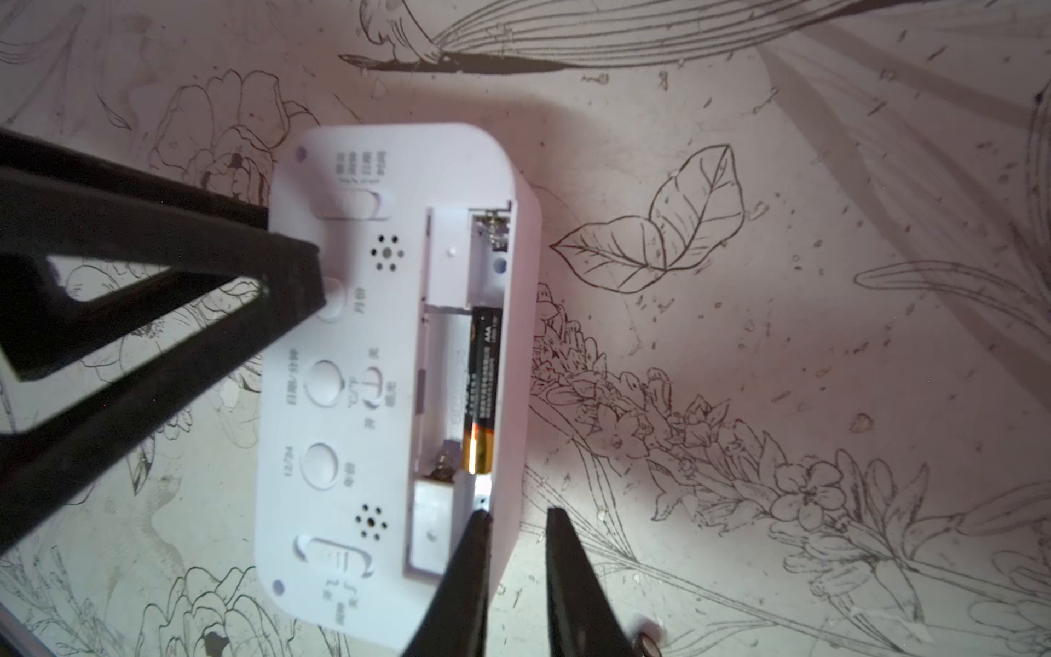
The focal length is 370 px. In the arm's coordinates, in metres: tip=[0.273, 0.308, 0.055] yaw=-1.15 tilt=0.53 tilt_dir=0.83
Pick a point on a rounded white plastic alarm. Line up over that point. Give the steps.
Rounded white plastic alarm: pixel (397, 171)
Spot straight below the gripper: (545, 467)
Error right in the picture ~ -0.034 m
Error up in the picture ~ 0.089 m
Picture right, in the arm's axes = (cos(yaw), sin(yaw)) = (cos(-1.15), sin(-1.15)) = (0.408, -0.913)
Picture up, in the arm's axes = (-sin(yaw), cos(yaw)) = (0.913, 0.408)
Move = error right * picture right + error up * picture up = -0.034 * (0.408, -0.913) + 0.089 * (0.913, 0.408) = (0.067, 0.067) m
Goal = tip + move = (0.273, 0.308) + (0.067, 0.067) = (0.340, 0.375) m
Distance to move = sqrt(0.067**2 + 0.067**2) = 0.095 m
Lined up before the move (within 0.02 m)? 0.095 >= 0.02, so no
